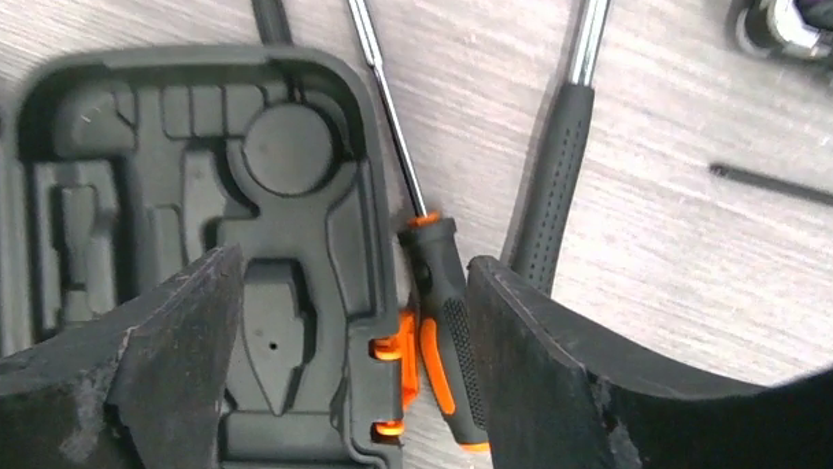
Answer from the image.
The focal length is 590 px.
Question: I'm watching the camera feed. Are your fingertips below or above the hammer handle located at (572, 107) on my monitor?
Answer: The fingertips appear below the hammer handle located at (572, 107) in the photo.

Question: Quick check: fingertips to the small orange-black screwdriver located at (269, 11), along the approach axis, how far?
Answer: Roughly 13.7 cm.

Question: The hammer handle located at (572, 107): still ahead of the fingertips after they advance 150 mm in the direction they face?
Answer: no

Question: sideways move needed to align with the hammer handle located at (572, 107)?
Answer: 9.1 cm right or so.

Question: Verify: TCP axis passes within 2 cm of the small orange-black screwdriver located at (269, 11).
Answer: no

